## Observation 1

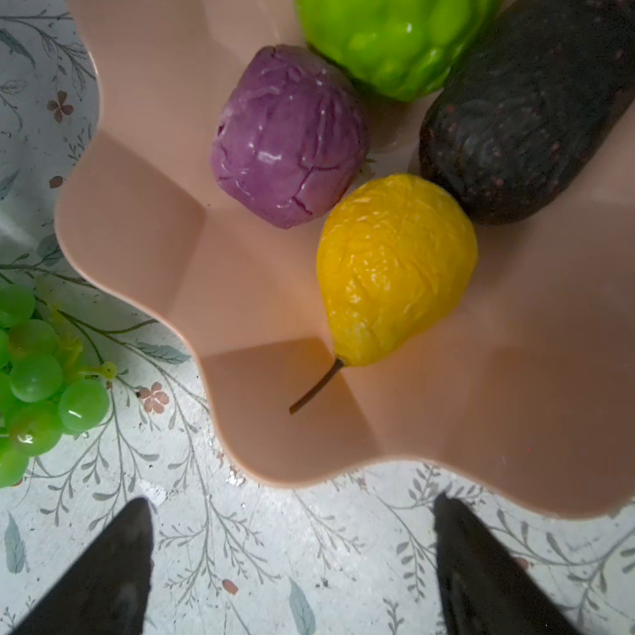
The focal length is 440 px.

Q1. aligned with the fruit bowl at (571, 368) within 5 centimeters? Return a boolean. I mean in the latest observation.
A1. False

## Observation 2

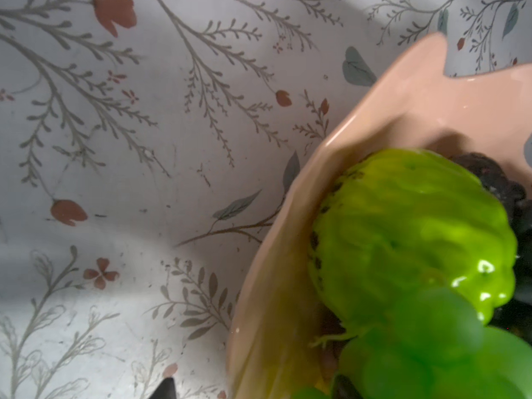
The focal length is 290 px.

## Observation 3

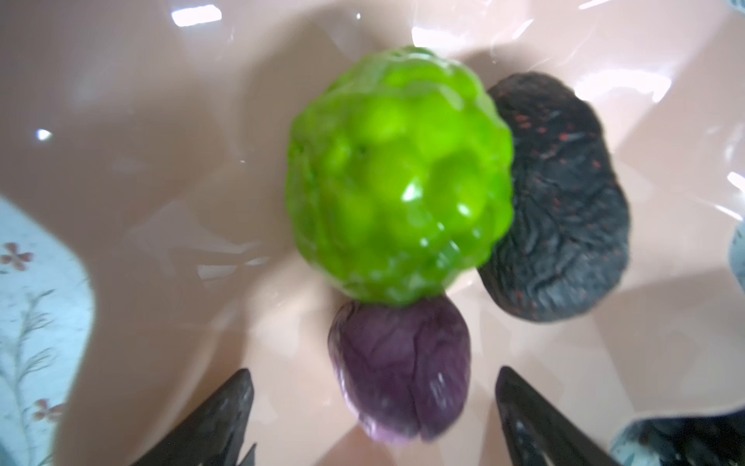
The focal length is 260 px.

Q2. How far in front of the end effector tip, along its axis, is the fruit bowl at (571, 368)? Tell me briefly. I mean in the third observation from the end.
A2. Something like 5.5 centimeters.

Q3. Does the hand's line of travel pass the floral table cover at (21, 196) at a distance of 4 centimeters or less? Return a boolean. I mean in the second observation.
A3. False

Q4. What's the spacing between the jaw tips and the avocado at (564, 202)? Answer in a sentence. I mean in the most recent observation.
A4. That's about 8.7 centimeters.

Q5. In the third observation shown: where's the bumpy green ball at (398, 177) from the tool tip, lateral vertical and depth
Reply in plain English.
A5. 0.6 centimeters to the right, 7.3 centimeters up and 0.8 centimeters back from the fingertips.

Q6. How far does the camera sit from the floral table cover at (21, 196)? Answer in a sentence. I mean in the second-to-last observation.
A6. That's 10.4 centimeters.

